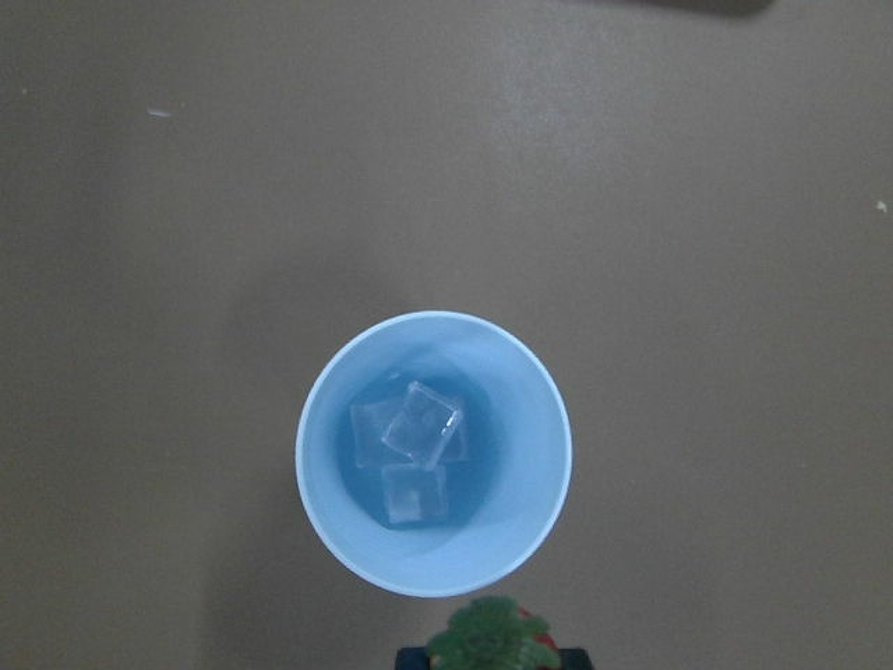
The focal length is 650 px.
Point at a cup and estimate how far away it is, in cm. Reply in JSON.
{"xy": [507, 494], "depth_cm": 21.8}
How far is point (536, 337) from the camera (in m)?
0.274
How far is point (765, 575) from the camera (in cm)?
27.2
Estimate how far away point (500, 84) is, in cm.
29.1
